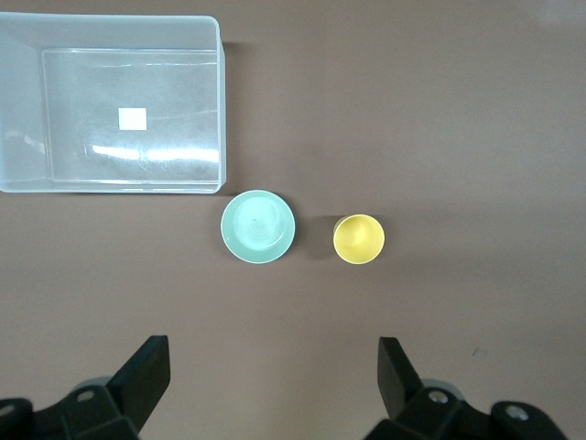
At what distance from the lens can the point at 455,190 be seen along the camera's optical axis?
24.18 inches

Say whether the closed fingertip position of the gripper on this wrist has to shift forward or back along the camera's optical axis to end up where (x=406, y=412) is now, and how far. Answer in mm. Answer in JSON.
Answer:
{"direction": "back", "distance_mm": 64}

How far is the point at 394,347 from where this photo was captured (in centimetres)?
13.6

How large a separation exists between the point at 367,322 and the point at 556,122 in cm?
47.5

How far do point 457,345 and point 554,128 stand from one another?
0.416 meters

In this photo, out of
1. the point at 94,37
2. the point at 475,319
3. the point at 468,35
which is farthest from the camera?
the point at 475,319

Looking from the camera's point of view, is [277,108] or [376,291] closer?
[277,108]

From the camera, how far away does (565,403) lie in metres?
0.670

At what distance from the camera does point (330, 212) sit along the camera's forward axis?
61.4 centimetres

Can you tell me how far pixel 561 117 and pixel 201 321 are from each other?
0.718 metres

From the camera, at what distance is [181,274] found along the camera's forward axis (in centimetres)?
61.9

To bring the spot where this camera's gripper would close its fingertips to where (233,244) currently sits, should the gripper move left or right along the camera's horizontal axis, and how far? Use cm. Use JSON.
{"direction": "left", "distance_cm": 9.3}

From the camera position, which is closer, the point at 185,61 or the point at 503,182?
the point at 185,61

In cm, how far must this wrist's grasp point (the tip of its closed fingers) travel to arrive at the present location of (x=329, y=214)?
46.2

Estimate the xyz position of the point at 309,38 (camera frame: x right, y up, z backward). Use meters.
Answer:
(0.021, 0.304, -0.577)

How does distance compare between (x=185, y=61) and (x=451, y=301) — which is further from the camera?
(x=451, y=301)

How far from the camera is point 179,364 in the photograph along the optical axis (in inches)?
25.16

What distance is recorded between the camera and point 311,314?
0.635 metres

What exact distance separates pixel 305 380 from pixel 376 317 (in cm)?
17.6

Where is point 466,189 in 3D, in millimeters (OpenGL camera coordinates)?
(297, 60, -615)

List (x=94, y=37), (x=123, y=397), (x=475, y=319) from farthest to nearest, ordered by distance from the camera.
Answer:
(x=475, y=319), (x=94, y=37), (x=123, y=397)

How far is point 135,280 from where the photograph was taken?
2.028ft

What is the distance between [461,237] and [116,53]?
659 mm

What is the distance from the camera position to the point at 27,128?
0.555 m

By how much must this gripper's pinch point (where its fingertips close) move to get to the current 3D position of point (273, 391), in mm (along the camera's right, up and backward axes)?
(-31, -247, -486)

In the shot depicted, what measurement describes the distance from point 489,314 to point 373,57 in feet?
1.639

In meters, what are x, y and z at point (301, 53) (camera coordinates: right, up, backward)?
(0.010, 0.279, -0.579)
